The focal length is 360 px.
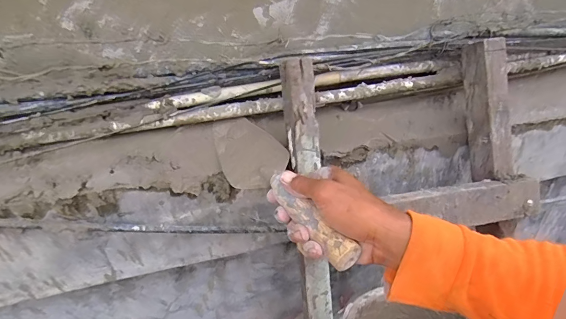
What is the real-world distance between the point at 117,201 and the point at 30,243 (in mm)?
122

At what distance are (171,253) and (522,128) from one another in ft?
2.241

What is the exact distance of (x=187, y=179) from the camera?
51.5cm

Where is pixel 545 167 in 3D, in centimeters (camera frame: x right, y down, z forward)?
(59.0, 1.7, 76.5)

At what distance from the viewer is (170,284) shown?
64.6 centimetres

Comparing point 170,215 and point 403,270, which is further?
point 170,215

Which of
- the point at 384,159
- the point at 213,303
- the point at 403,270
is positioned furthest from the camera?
the point at 213,303

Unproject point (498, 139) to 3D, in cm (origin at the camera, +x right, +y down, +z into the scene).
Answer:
(36.1, -3.3, 57.3)

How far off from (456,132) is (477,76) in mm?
104

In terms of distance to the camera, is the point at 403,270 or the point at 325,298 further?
the point at 325,298

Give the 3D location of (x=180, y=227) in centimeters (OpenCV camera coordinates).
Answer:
(-14.7, 9.8, 53.5)

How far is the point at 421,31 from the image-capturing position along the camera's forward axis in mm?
612

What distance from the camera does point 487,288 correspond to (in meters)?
0.326

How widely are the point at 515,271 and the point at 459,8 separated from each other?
1.770 feet

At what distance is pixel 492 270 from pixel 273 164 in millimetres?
292

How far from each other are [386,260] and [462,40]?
0.470m

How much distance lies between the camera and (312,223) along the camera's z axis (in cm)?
36.8

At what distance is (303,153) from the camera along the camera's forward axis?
0.501 meters

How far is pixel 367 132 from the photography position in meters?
0.594

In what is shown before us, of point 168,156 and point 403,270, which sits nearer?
point 403,270

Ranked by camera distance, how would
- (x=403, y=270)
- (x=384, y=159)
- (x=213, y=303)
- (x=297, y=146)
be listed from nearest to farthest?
1. (x=403, y=270)
2. (x=297, y=146)
3. (x=384, y=159)
4. (x=213, y=303)

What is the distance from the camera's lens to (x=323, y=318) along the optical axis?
1.766ft

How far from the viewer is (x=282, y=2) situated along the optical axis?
572mm
